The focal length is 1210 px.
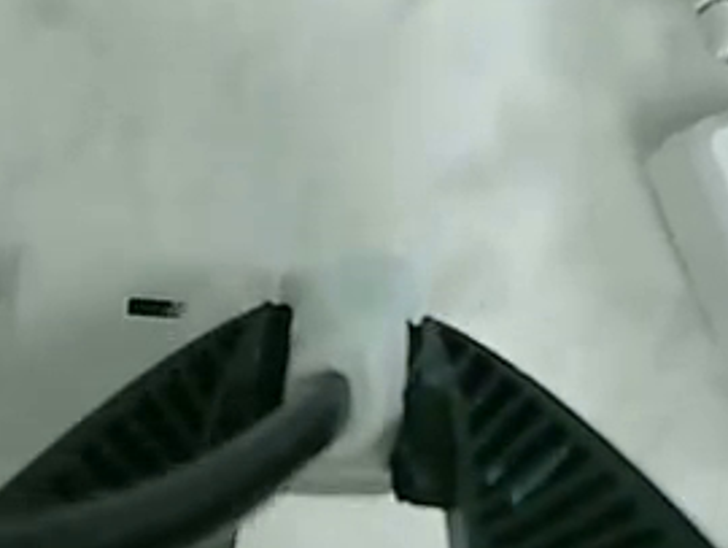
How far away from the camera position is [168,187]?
0.502 feet

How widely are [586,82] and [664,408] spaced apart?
0.044 meters

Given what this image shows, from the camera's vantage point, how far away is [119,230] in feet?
0.499

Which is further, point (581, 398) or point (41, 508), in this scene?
point (581, 398)

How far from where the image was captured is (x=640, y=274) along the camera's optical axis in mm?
158

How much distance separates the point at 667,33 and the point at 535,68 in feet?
0.063

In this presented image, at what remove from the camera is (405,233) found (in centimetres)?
15.5

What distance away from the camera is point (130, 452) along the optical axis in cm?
11.1

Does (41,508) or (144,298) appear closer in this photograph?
(41,508)

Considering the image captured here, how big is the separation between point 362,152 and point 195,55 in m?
0.025

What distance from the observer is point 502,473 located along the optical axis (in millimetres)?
109

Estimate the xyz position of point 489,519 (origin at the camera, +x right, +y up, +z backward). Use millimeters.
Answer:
(11, -21, -104)

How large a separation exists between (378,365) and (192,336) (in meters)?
0.035

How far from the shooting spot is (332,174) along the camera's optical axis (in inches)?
6.12

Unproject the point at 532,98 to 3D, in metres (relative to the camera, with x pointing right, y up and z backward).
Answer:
(0.022, 0.023, -0.159)

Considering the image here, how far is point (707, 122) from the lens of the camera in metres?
0.151

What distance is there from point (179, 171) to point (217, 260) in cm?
1.2

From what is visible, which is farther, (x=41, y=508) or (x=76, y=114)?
(x=76, y=114)

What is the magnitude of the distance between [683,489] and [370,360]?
0.177 feet

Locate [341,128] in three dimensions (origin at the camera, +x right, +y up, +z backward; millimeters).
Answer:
(-3, 19, -156)

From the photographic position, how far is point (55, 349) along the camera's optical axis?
0.491 ft
